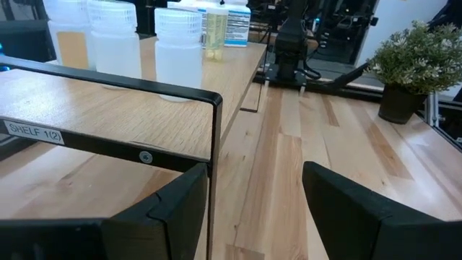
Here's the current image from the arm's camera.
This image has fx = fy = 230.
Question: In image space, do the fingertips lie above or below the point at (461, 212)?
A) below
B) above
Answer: B

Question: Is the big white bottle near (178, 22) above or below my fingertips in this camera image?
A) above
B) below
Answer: A

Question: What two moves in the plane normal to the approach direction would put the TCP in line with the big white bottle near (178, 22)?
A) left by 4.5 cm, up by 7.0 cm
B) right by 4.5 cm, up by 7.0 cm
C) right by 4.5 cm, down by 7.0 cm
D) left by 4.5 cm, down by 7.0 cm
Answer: A

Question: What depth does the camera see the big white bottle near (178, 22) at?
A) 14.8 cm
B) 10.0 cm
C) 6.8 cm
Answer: A

